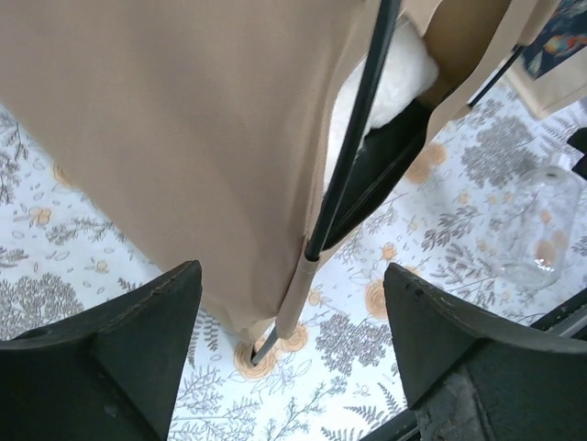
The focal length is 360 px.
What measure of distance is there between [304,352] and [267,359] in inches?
1.45

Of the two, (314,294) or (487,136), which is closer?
(314,294)

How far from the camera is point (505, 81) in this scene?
1.759 ft

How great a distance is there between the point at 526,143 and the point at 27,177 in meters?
0.614

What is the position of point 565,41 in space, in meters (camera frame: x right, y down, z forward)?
(0.364, -0.245, 0.476)

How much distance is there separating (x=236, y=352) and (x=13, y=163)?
0.845ft

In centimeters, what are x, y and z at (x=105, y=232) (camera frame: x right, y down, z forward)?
(-16.9, 0.8, 31.8)

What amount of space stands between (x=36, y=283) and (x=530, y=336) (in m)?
0.343

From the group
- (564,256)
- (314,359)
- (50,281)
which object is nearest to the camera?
(50,281)

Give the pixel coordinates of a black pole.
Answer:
(353, 137)

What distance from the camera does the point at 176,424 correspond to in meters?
0.298

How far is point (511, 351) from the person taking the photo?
0.061m

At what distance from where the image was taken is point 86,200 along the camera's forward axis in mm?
319

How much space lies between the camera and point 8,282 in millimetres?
287

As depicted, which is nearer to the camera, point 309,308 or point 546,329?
point 309,308

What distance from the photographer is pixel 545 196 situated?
1.640 ft

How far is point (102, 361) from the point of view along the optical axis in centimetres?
7.4

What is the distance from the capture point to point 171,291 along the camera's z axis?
0.374 feet
